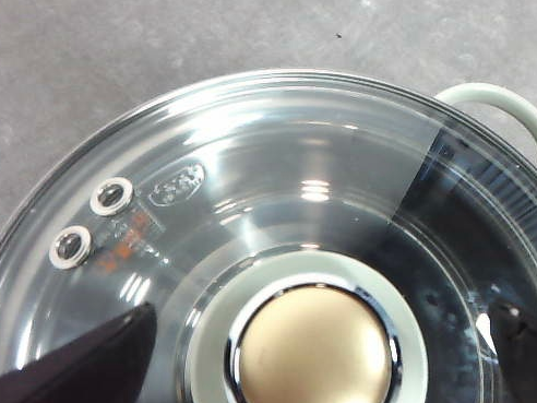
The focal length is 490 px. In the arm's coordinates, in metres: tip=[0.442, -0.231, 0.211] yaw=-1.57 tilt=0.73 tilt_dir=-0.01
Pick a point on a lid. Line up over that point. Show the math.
Lid: at (246, 193)
Spot straight below the gripper: (323, 316)
Offset right in the image ≈ -0.037 m
Offset up in the image ≈ 0.075 m
Image right, in the arm's axes = (cos(yaw), sin(yaw)) = (cos(-1.57), sin(-1.57)) = (0.001, -1.000)
Image up, in the arm's axes = (-sin(yaw), cos(yaw)) = (1.000, 0.001)
Move = offset right × image right + offset up × image up = -0.037 × (0.001, -1.000) + 0.075 × (1.000, 0.001) = (0.075, 0.037) m
New position = tip + move = (0.442, -0.231) + (0.075, 0.037) = (0.517, -0.194) m
Distance to move = √(0.075² + 0.037²) = 0.084 m
Already lined up (within 0.02 m)? 0.084 ≥ 0.02, so no
